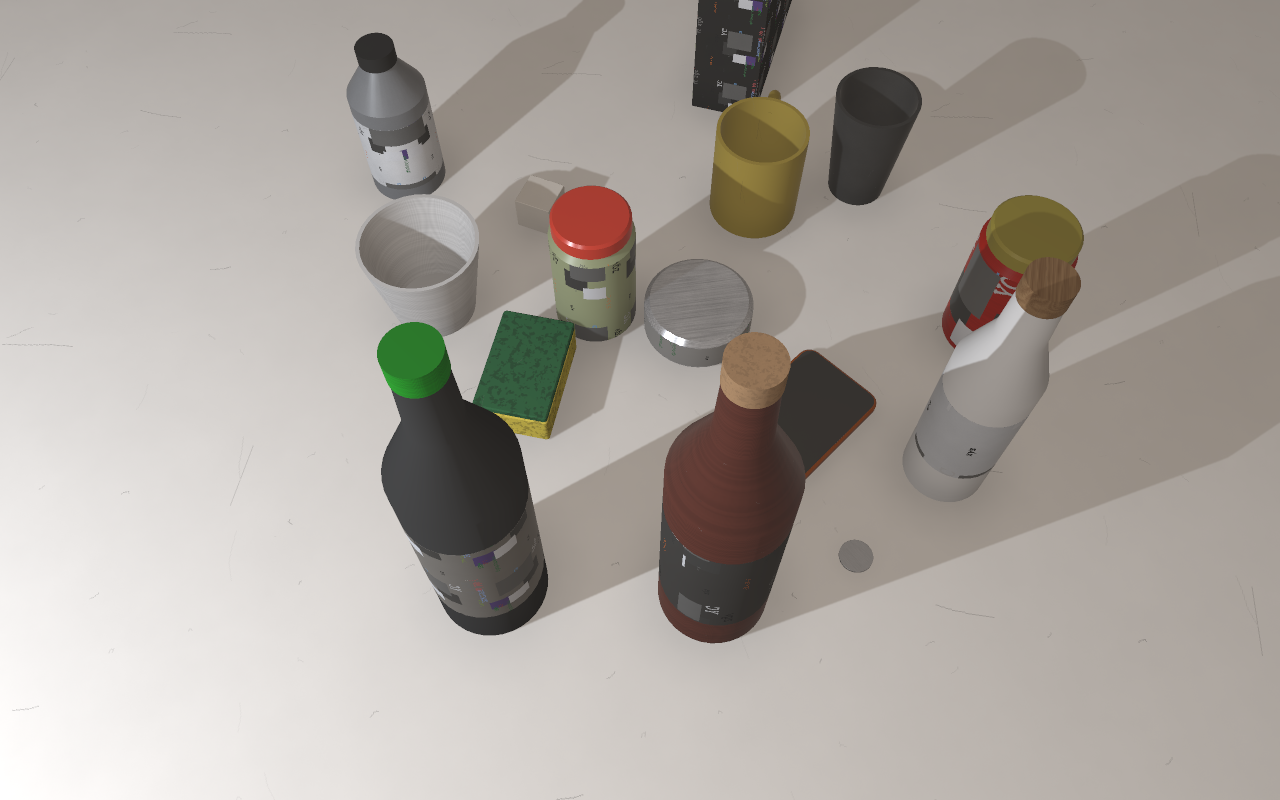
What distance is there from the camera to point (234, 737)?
0.660 meters

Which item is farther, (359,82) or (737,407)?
(359,82)

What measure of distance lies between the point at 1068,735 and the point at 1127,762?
38mm

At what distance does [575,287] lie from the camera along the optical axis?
0.746m

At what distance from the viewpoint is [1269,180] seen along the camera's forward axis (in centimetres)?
89.7

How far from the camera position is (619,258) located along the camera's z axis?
2.382 ft

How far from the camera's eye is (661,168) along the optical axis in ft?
2.961

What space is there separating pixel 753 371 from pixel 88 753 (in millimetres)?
513

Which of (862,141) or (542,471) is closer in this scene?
(542,471)

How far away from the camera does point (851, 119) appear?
0.795 metres

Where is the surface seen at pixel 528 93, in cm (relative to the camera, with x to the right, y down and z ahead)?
(-10.4, -28.5, 94.8)

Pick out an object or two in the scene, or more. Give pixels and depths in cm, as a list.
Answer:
- sponge (527, 372): 75.7 cm
- mug (752, 185): 80.8 cm

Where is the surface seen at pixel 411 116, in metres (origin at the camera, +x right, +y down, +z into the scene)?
(-0.181, -0.225, 0.808)

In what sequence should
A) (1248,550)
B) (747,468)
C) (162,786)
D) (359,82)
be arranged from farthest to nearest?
1. (359,82)
2. (1248,550)
3. (162,786)
4. (747,468)

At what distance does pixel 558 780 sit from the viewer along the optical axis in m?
0.647

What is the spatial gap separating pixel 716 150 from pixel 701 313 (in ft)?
0.451

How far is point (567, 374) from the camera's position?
31.09 inches

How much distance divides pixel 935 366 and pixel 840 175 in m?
0.183
